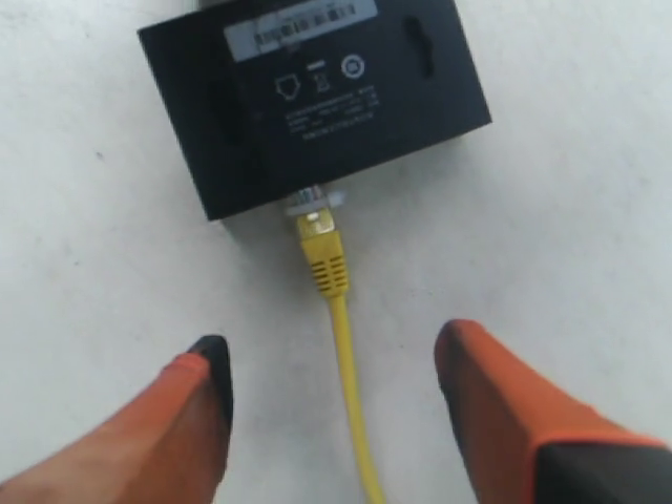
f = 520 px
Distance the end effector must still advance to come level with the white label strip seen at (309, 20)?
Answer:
2.0 inches in the pointing direction.
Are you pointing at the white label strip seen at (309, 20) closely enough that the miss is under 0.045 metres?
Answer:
no
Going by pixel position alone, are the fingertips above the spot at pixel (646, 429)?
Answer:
Yes.
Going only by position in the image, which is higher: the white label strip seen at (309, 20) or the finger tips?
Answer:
The white label strip seen at (309, 20) is higher in the image.
